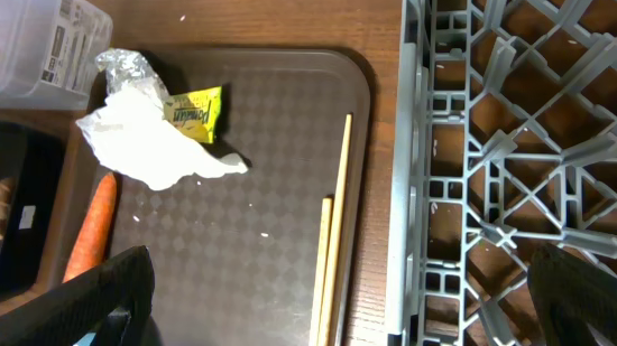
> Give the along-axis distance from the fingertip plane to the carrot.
0.195 m
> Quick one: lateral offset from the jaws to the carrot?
0.241 m to the left
